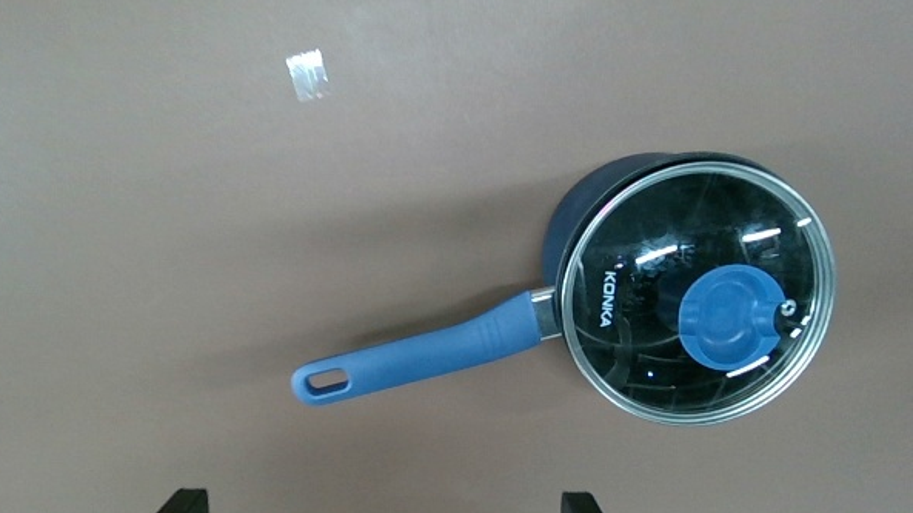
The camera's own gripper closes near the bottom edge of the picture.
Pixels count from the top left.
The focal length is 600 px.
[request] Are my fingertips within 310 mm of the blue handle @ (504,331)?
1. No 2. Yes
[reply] 2.
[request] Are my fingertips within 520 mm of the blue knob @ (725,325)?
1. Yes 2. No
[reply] 1.
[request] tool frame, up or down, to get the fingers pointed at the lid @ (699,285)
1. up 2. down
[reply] 1.
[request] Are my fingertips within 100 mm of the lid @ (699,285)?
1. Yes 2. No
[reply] 2.
